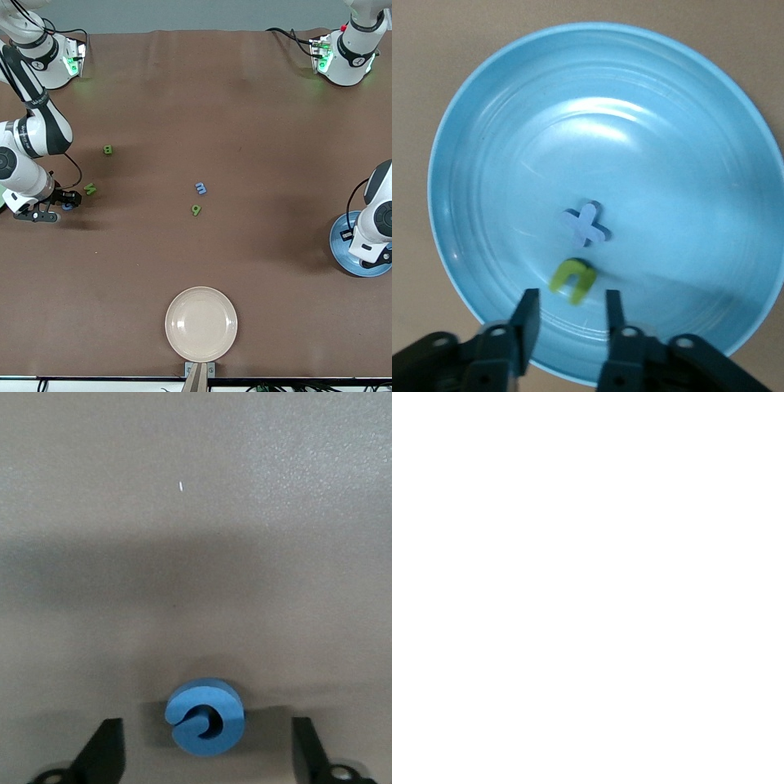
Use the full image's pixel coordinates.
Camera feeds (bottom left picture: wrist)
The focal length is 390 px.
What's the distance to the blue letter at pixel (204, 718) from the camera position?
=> 15.6 cm
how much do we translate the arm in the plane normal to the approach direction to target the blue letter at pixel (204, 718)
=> left 0.1 cm, then up 0.9 cm
